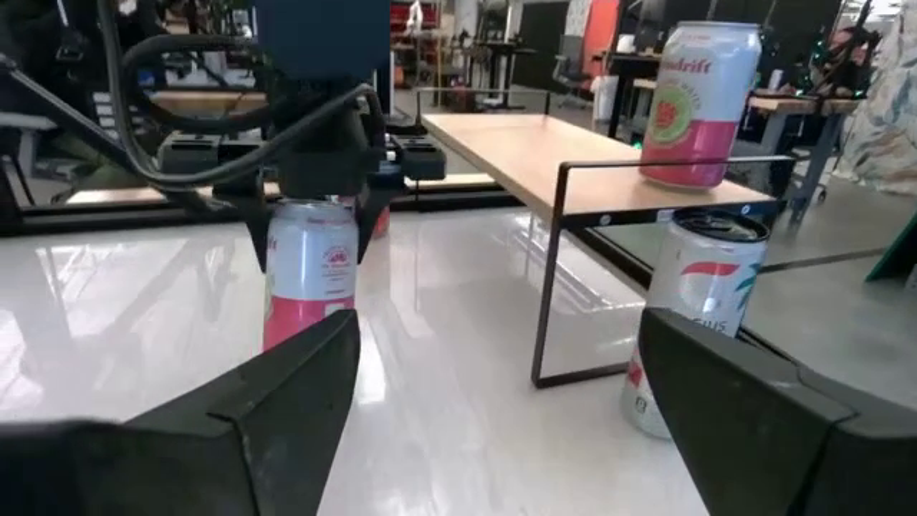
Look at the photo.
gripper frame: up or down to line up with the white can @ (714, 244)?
In the gripper frame, pointing straight at the white can @ (714, 244) requires the gripper to move down.
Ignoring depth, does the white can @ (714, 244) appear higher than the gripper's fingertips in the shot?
Yes.
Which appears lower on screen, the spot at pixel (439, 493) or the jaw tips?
The spot at pixel (439, 493) is lower in the frame.
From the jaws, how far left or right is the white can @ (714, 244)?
The side-to-side move that centers the gripper on the white can @ (714, 244) is 13.8 cm right.
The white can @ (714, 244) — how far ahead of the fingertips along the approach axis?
Moving straight along its axis, the tool tip reaches the level of the white can @ (714, 244) after 15.7 cm.
